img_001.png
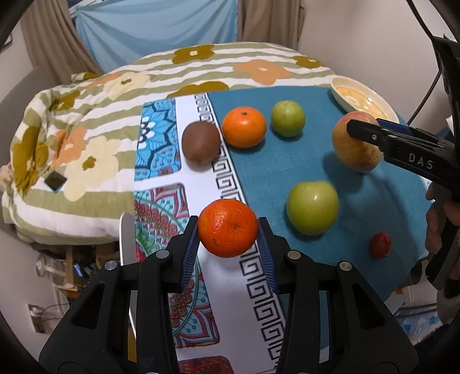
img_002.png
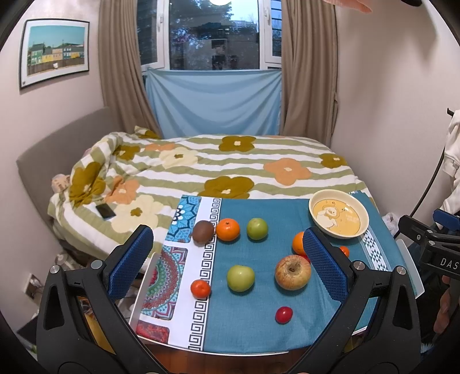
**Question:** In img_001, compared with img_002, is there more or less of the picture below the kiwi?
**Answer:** more

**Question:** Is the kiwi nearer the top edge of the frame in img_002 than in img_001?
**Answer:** no

